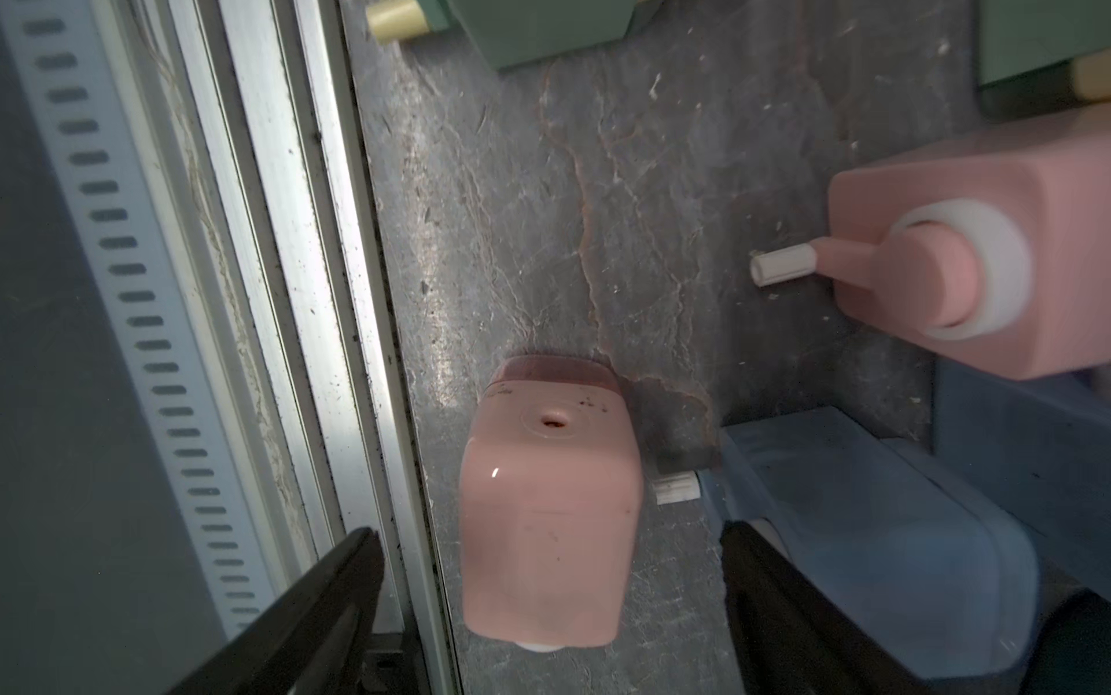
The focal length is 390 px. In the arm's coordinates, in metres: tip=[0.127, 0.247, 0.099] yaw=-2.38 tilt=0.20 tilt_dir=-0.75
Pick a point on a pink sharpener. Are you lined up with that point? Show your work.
Pink sharpener: pixel (551, 516)
Where the gripper would land: (550, 523)
Gap right in the picture: about 0.000 m
Gap up in the picture: about 0.001 m
Picture right, in the arm's axes = (cos(yaw), sin(yaw)) = (cos(-2.38), sin(-2.38)) = (-0.724, -0.690)
Picture up, in the arm's axes = (-sin(yaw), cos(yaw)) = (0.690, -0.724)
Move = gap right * picture right + gap up * picture up = 0.000 * (-0.724, -0.690) + 0.001 * (0.690, -0.724) = (0.001, -0.001) m
Target = tip + move = (0.127, 0.247) + (0.001, -0.001) = (0.128, 0.246) m
Distance to move = sqrt(0.001^2 + (-0.001)^2) = 0.001 m
Lined up (within 0.02 m)? 0.001 < 0.02, so yes
